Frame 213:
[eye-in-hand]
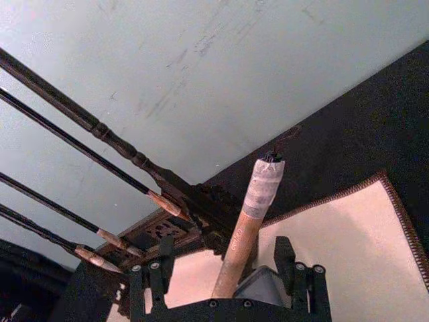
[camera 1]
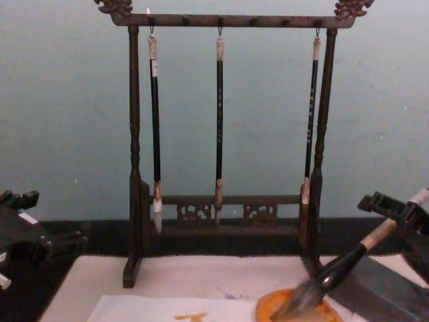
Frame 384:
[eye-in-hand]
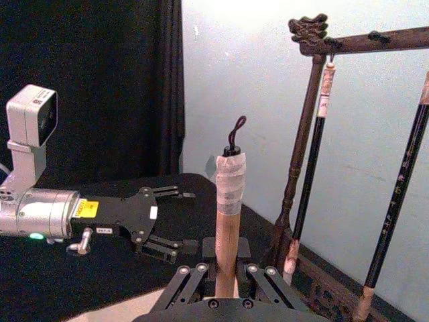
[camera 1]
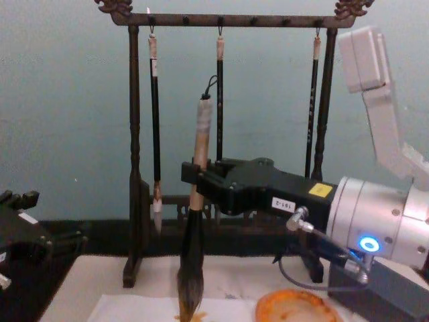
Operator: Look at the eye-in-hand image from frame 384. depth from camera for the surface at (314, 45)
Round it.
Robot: 26 cm
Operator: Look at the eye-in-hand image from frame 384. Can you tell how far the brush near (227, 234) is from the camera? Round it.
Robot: 13 cm
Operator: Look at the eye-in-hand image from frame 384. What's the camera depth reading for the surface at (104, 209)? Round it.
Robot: 32 cm
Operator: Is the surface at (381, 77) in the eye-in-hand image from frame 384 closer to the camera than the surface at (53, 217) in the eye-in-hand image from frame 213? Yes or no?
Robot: Yes
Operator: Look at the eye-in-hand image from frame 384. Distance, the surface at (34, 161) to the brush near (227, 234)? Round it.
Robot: 21 cm
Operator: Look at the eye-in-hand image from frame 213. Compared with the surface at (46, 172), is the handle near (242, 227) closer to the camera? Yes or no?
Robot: Yes
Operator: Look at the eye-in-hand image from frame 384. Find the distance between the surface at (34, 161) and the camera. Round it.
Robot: 25 cm
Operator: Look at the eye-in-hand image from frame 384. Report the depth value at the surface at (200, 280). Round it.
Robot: 12 cm
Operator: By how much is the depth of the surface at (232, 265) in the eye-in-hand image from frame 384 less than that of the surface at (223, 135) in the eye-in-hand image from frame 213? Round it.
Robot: 28 cm
